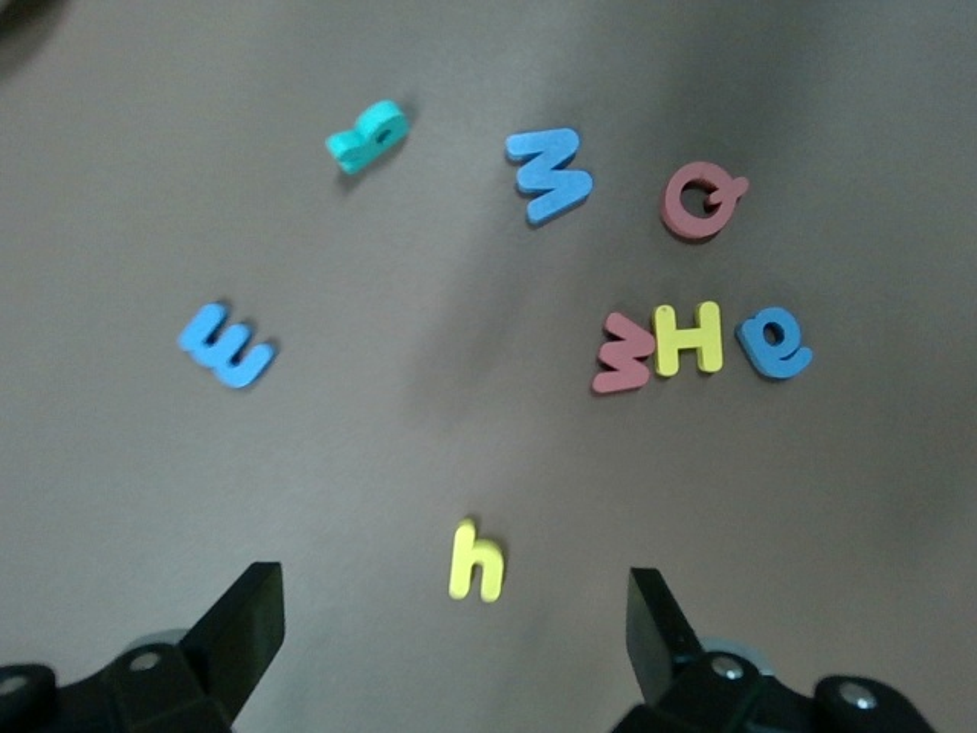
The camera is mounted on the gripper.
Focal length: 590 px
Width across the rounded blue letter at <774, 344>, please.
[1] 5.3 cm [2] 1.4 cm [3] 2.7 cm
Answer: [3] 2.7 cm
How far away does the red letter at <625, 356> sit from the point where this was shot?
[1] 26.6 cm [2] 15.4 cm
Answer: [1] 26.6 cm
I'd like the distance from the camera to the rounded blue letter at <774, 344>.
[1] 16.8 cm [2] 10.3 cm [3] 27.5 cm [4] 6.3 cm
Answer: [3] 27.5 cm
